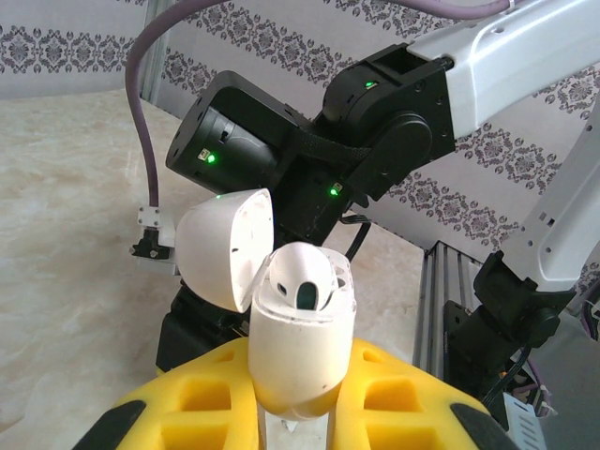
Question: Figure out whether the seated earbud near x=302, y=277 or the spot at pixel x=199, y=343 is nearer the camera.
Answer: The seated earbud near x=302, y=277

Question: Distance from camera to the spot at pixel x=142, y=277: does it exceed 20 centimetres?
Answer: Yes

Question: Find the depth of the spot at pixel x=564, y=377. Use cm. No need to be exact.
Answer: Around 52 centimetres

Question: Which would the camera see as farther away: the charging case near x=300, y=349 or the spot at pixel x=62, y=66?
Answer: The spot at pixel x=62, y=66

Question: What is the direct line distance between the charging case near x=300, y=349 and the spot at pixel x=142, y=277? Use cm. No need to be exact.
Answer: Around 36 centimetres

Question: quick check: the spot at pixel x=106, y=119 or the spot at pixel x=558, y=389 closer to cam?
Answer: The spot at pixel x=558, y=389

